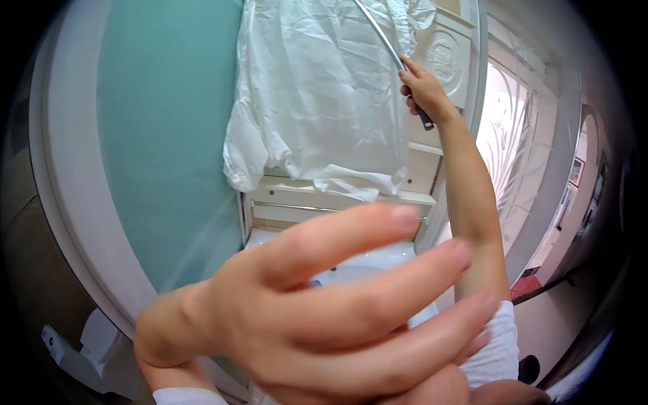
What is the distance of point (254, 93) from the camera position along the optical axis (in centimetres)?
56.8

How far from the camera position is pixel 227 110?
1.806 ft

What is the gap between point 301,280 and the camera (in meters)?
0.061

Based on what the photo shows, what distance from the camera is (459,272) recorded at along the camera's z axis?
6.1 centimetres

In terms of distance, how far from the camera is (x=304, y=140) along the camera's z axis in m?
0.682

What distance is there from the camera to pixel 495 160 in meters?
0.530

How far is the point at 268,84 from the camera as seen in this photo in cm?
59.7

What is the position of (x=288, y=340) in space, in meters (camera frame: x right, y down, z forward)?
(-0.011, 0.043, 0.054)

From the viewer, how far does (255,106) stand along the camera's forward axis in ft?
1.940

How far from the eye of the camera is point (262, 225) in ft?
3.232
